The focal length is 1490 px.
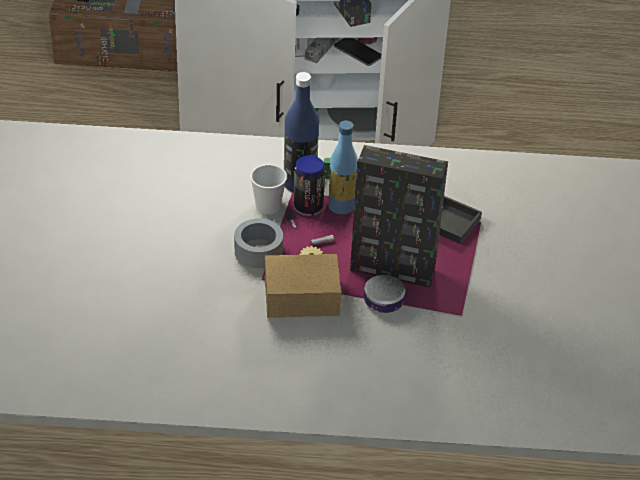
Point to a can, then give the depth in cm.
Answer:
(384, 294), 308.1 cm

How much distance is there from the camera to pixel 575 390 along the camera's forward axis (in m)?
2.959

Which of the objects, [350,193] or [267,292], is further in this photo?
[350,193]

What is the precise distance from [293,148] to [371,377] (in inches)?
23.01

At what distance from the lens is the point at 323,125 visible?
4.905 metres

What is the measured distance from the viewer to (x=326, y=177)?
11.130ft

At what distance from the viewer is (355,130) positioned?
4861 mm

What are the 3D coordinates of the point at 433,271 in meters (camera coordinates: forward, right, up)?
(3.157, 0.241, -0.067)

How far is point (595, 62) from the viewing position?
5225 mm

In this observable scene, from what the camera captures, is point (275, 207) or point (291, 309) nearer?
point (291, 309)

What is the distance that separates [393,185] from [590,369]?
1.787ft

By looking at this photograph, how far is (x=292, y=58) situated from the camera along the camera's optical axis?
14.246ft

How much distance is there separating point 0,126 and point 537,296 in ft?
4.321

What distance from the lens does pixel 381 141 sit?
14.596 feet

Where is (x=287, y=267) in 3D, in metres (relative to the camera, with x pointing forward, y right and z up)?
(3.080, -0.067, -0.057)

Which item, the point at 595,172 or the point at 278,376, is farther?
the point at 595,172

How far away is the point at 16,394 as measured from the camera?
290.2 cm

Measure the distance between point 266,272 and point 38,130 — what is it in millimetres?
763
